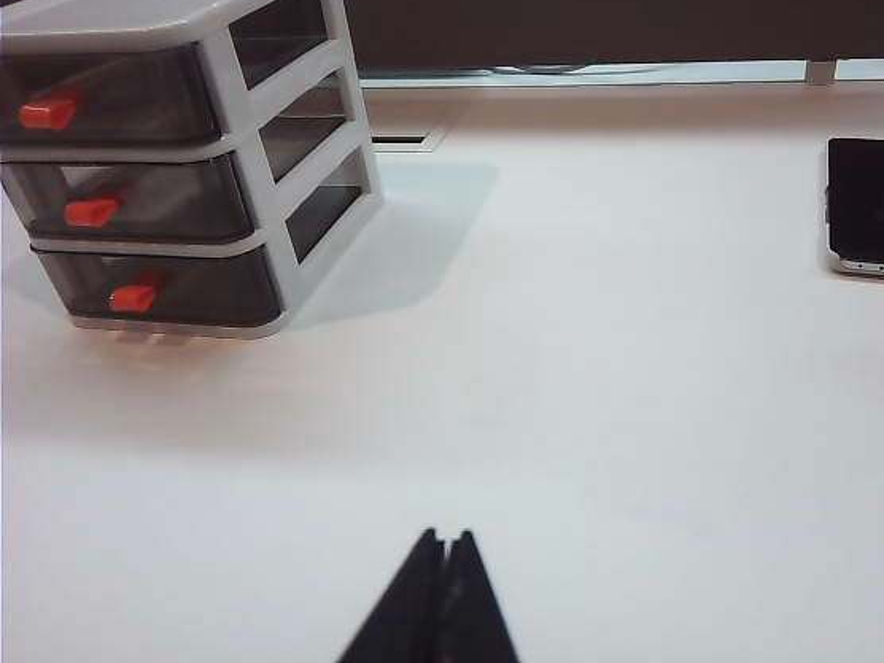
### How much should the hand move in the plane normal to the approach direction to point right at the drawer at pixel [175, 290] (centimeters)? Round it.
left by 17 centimeters, down by 12 centimeters

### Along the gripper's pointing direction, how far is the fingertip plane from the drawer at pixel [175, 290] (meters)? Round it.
0.25 meters

